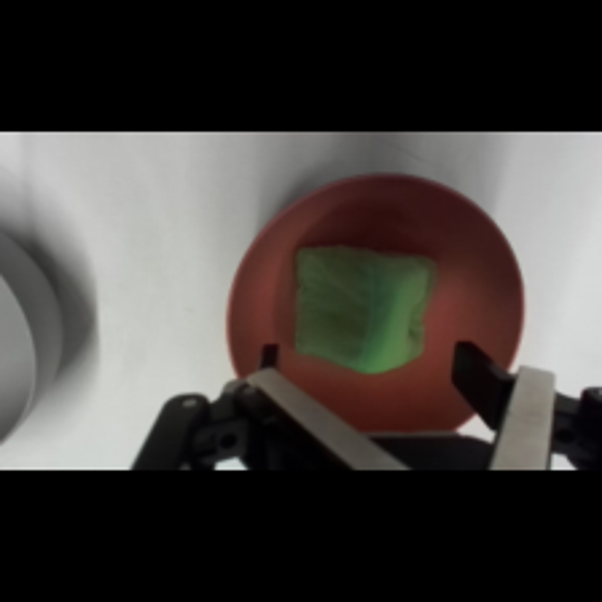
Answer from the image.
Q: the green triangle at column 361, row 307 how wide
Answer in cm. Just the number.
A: 9.1
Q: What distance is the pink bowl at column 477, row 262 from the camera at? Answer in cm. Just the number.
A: 20.4
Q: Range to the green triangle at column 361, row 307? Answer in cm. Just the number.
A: 21.1
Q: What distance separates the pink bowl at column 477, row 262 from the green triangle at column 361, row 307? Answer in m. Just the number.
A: 0.077
